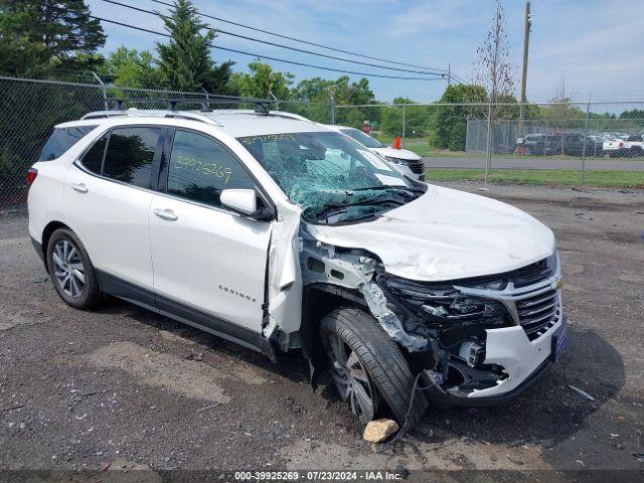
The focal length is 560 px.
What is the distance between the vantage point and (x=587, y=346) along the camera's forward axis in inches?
179

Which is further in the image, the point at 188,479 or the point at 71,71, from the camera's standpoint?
the point at 71,71

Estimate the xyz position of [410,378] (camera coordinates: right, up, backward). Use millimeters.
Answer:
(493, -770, -3115)

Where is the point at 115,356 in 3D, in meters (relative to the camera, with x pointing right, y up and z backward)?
(-1.61, -0.90, -4.34)

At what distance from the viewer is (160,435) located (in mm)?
3318

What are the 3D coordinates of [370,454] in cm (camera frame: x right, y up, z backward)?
(28, -120, -314)

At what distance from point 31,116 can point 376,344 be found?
33.6ft

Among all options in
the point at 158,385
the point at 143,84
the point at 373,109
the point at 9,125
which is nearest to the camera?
the point at 158,385

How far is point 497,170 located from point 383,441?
18175mm

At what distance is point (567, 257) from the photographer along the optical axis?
7270 mm

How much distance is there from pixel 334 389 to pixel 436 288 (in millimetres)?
1251

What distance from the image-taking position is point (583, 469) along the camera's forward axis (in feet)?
9.90

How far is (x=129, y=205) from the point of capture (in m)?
4.40

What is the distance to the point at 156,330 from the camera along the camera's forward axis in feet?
16.0

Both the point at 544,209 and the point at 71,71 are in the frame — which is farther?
the point at 71,71

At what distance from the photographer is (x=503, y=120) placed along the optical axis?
22547 millimetres

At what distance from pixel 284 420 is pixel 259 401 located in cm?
28

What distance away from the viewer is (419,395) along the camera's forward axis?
3143 millimetres

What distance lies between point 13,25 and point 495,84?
18.7m

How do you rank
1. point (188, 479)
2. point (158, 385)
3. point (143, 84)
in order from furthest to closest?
point (143, 84), point (158, 385), point (188, 479)

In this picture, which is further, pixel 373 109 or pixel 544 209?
pixel 373 109

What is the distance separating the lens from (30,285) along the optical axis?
6.00 metres

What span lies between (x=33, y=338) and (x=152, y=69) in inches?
769
